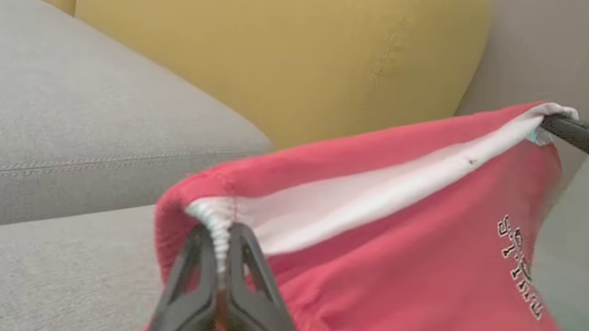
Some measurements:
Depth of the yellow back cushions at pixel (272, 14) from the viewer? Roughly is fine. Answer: The distance between the lens and the yellow back cushions at pixel (272, 14) is 0.77 m.
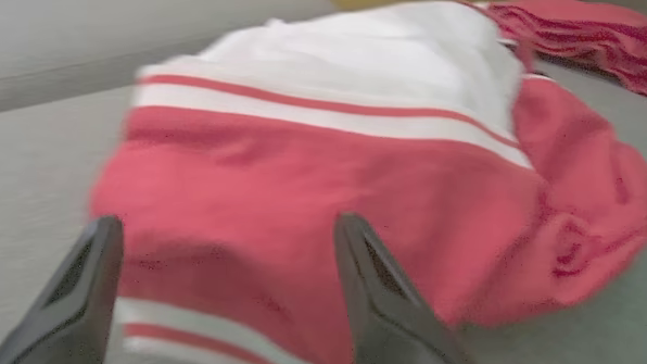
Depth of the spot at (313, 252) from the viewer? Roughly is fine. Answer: The distance between the lens and the spot at (313, 252) is 0.13 m.
